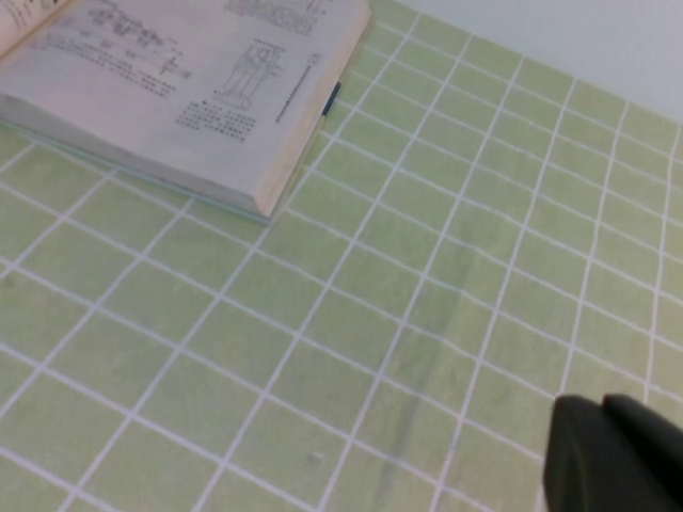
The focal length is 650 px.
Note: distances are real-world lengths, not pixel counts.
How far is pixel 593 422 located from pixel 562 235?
1.235ft

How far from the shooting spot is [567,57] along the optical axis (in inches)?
22.40

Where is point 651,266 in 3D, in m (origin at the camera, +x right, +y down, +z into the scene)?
(0.220, -0.003, 0.460)

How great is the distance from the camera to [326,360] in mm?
351

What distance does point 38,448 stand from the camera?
0.948ft

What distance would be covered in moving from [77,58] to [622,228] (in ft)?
1.28

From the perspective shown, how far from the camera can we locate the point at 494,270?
0.42m

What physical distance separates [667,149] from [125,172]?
1.432ft

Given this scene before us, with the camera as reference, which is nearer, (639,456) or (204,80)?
(639,456)

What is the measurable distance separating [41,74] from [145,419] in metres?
0.22

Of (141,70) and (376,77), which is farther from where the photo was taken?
(376,77)

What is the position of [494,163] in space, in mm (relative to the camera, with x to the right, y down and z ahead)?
(117, -80, 486)

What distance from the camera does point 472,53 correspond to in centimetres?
56.4

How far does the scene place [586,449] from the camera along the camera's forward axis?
0.312 ft

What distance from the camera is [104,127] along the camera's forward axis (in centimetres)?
38.0

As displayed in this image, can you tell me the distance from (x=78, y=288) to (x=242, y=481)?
132 millimetres

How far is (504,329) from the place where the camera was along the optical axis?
1.295ft

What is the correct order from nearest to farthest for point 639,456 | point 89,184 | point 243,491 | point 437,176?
1. point 639,456
2. point 243,491
3. point 89,184
4. point 437,176

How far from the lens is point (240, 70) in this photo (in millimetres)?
443

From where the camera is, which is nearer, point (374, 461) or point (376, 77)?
point (374, 461)

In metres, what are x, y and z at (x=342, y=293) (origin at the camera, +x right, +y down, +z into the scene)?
(0.002, 0.014, 0.380)

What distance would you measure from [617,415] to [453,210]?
0.35 meters

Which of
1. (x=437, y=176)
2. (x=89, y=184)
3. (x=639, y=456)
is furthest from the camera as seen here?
(x=437, y=176)
